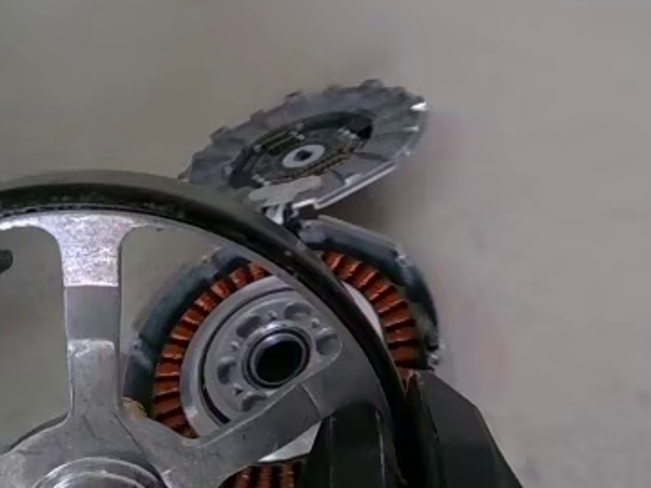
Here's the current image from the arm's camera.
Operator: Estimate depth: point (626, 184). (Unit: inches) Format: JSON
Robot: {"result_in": 8.8}
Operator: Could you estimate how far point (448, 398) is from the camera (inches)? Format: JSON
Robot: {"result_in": 3.5}
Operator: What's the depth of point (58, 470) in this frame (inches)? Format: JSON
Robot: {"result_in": 3.5}
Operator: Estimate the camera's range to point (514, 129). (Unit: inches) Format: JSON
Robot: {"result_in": 9.9}
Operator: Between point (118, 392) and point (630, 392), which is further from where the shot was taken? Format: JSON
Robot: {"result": "point (630, 392)"}
